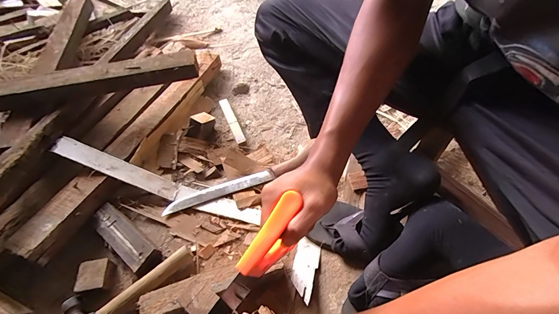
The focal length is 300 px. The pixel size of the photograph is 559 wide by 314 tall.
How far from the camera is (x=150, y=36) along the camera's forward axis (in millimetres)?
981

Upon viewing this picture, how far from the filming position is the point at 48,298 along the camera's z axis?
0.522m

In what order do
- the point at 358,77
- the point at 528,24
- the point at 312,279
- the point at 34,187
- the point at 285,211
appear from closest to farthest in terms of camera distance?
the point at 528,24 < the point at 285,211 < the point at 358,77 < the point at 312,279 < the point at 34,187

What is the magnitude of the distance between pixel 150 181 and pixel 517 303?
60.8 centimetres

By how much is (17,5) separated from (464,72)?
146.6cm

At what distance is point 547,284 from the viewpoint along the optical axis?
0.593 feet

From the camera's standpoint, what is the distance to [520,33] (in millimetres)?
240

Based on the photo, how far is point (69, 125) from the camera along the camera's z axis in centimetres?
65.5

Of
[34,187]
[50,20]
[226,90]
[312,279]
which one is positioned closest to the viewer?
[312,279]

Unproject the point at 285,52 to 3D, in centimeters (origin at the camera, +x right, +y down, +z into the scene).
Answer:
(1.1, -19.9, 56.5)

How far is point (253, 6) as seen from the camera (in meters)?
1.181

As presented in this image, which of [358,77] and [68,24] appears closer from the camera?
[358,77]

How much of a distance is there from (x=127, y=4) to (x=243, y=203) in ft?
3.425

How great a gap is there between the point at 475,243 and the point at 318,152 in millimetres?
254

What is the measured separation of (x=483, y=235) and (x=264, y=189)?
31.4cm

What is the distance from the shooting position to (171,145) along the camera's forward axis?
70.4cm

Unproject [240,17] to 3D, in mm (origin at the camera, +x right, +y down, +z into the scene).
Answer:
(-146, -528, 1122)

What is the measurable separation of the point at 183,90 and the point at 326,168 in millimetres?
577

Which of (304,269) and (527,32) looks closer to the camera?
(527,32)

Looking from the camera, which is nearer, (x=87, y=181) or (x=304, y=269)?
(x=304, y=269)

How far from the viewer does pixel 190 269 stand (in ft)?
1.775

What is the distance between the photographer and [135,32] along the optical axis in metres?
0.952

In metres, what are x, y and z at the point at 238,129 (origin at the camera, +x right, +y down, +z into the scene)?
(-0.106, -0.070, 0.767)
